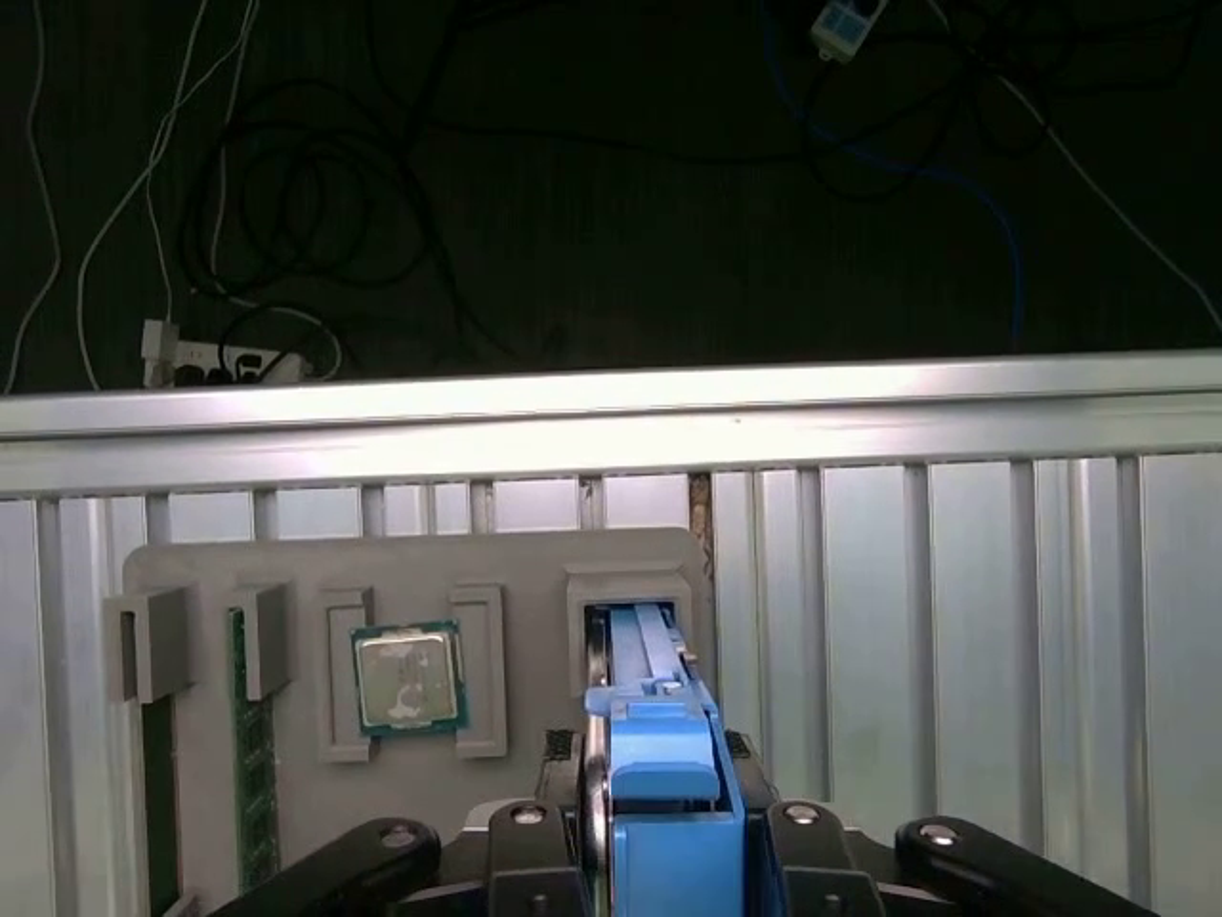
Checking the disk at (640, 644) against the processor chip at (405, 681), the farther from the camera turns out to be the processor chip.
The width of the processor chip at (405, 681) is 3.7 cm.
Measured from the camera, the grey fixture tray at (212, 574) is 26.7 cm away.
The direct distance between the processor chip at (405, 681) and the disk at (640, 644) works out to 10.1 cm.
